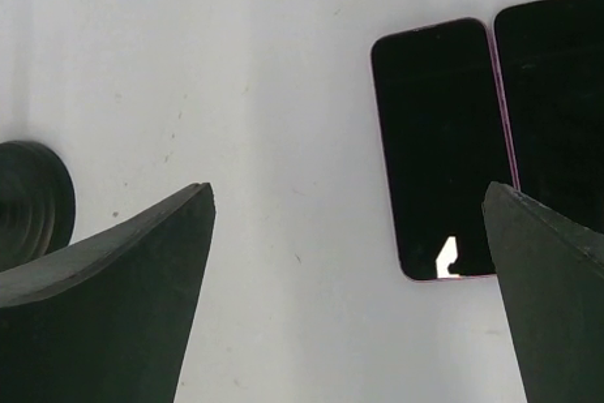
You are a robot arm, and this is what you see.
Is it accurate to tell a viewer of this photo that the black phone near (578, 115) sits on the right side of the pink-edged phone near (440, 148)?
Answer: yes
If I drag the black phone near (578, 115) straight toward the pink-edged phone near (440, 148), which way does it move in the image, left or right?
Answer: left
